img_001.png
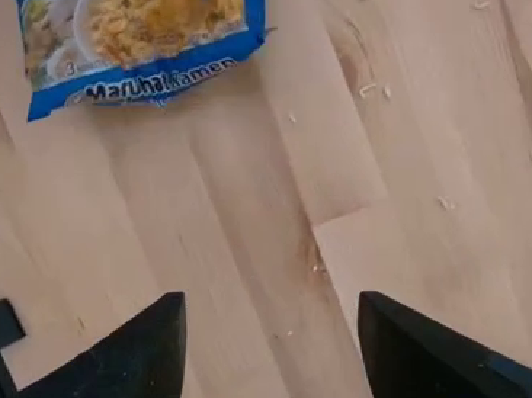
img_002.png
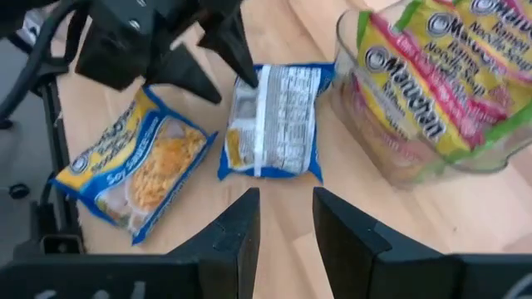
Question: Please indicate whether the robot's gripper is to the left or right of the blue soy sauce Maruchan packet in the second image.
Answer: Right.

